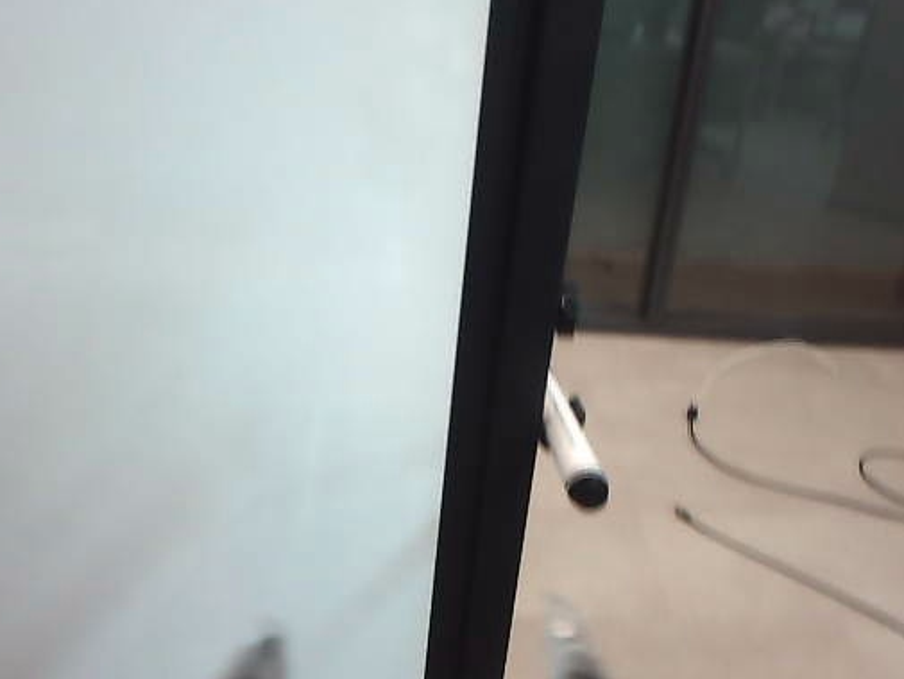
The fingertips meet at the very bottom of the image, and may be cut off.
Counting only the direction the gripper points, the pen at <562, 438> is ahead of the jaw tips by 184 mm.
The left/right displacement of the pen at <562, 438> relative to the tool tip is 30 mm right.
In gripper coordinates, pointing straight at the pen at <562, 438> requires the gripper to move down.
